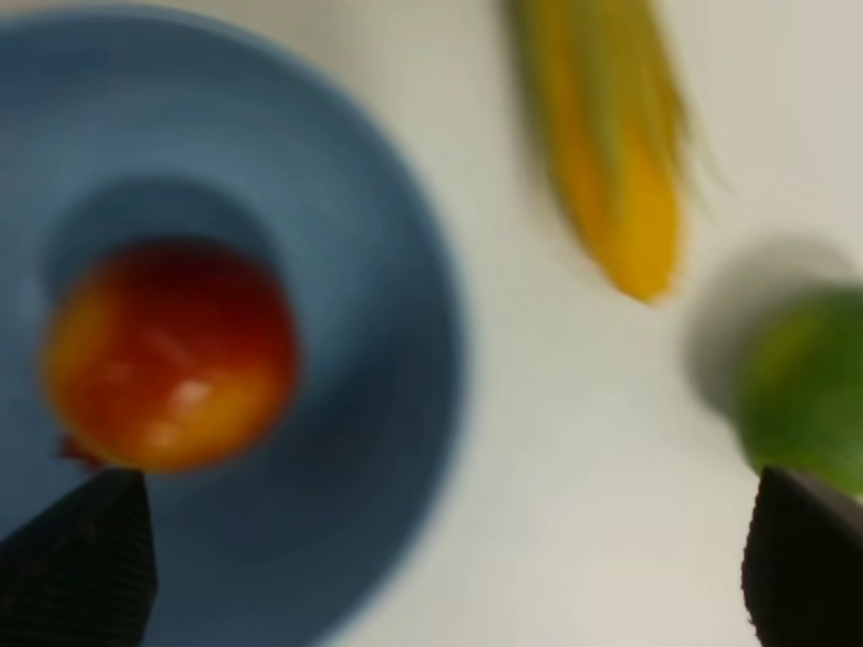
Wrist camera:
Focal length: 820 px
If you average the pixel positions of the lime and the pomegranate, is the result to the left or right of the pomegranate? Right.
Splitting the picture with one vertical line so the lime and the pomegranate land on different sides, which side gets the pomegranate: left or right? Left.
